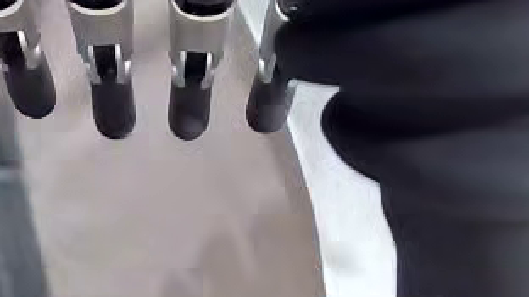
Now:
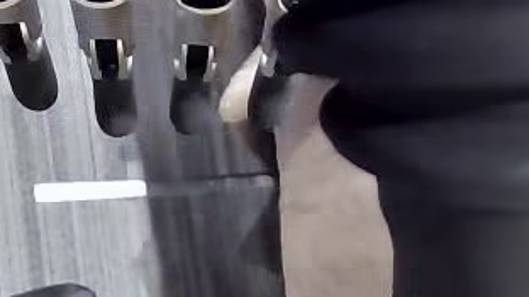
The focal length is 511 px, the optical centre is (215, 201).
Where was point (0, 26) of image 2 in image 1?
on the gripper
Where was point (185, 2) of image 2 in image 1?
on the gripper
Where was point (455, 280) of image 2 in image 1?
on the gripper
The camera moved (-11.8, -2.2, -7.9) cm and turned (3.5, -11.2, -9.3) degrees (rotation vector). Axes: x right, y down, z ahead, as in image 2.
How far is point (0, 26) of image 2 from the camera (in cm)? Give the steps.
Same point in image 1: it moves with the camera, so can't triangulate
Depth ≈ 13.5 cm
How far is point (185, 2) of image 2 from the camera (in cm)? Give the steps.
Same point in image 1: it moves with the camera, so can't triangulate
Depth ≈ 14.0 cm
